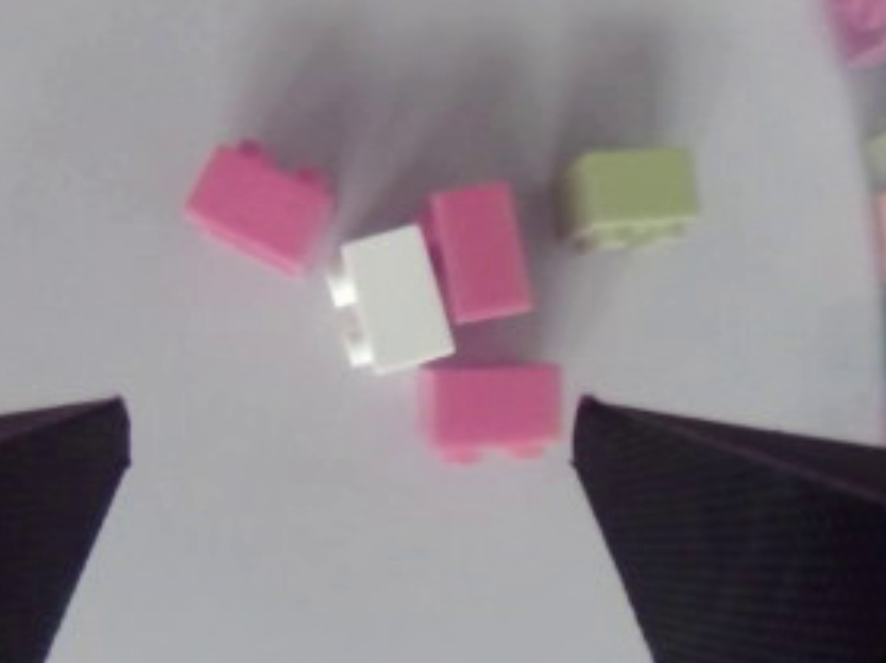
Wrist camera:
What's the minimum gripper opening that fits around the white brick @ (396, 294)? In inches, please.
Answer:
approx. 0.9 inches
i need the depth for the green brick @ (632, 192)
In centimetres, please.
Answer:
approx. 17.6 centimetres
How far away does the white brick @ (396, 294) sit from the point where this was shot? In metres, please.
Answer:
approx. 0.170 metres
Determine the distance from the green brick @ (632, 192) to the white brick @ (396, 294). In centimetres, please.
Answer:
approx. 6.6 centimetres
